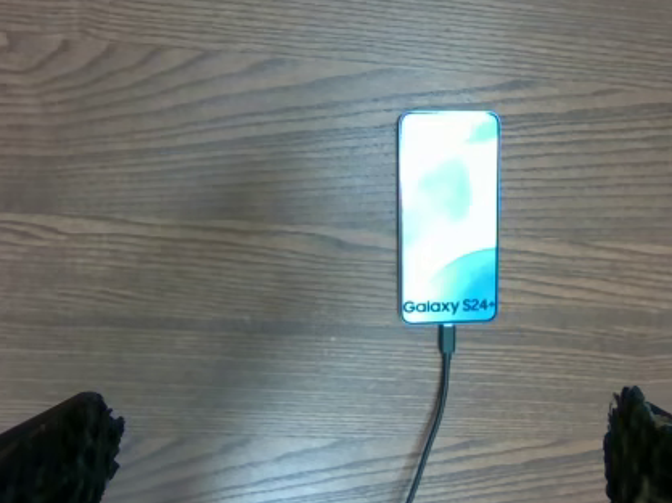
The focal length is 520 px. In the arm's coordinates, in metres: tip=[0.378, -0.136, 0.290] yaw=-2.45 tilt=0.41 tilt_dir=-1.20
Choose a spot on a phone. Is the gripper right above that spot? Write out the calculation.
Phone: at (447, 139)
Going straight down, the gripper lands at: (312, 255)
Gap right in the image ≈ 0.098 m
Gap up in the image ≈ 0.087 m
Image right, in the arm's axes = (cos(yaw), sin(yaw)) = (cos(-2.45), sin(-2.45)) = (-0.770, -0.638)
Image up, in the arm's axes = (-sin(yaw), cos(yaw)) = (0.638, -0.770)
Move = gap right × image right + gap up × image up = 0.098 × (-0.770, -0.638) + 0.087 × (0.638, -0.770) = (-0.020, -0.130) m
Target = tip + move = (0.378, -0.136) + (-0.020, -0.130) = (0.358, -0.266) m
Length of the move = √((-0.020)² + (-0.130)²) = 0.132 m
Lined up (within 0.02 m)? 0.132 ≥ 0.02, so no
